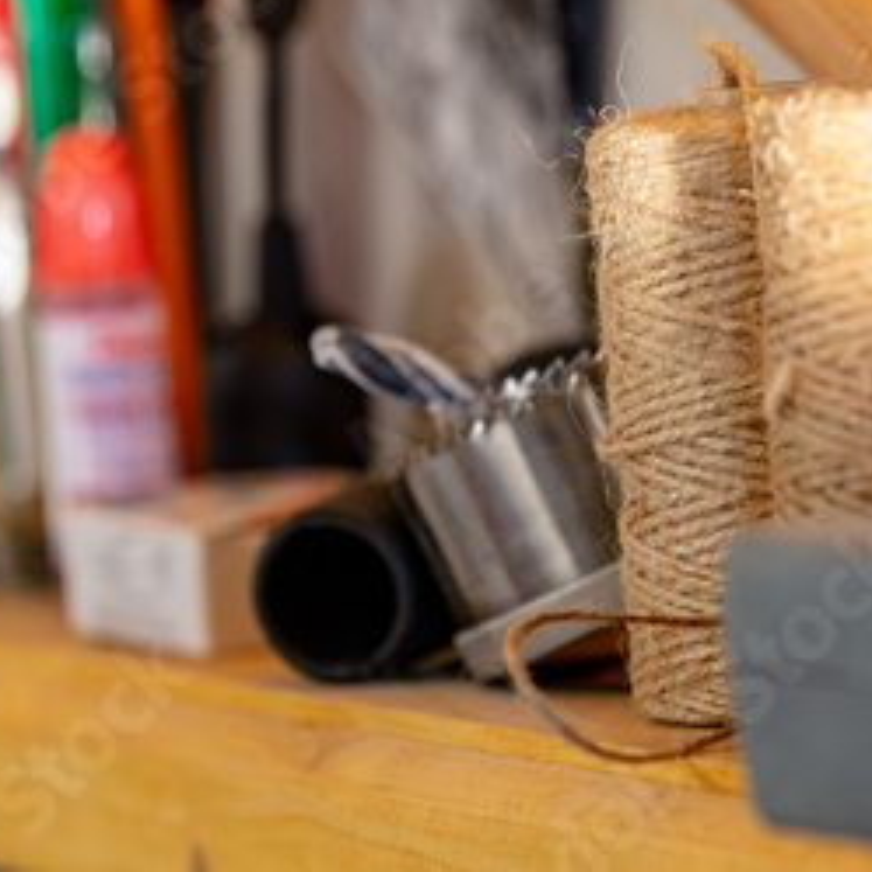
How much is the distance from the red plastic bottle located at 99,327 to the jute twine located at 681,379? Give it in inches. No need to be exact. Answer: ~10 in
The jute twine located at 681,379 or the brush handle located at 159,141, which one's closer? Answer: The jute twine, by the look of it.
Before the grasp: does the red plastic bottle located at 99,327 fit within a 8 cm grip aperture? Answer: Yes
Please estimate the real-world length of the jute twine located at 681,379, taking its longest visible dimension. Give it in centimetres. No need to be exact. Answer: Around 13 cm, longest side.
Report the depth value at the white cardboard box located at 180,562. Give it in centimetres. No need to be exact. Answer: The camera is 83 cm from the white cardboard box located at 180,562.
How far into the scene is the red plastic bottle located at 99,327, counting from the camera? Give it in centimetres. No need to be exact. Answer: 90 cm.
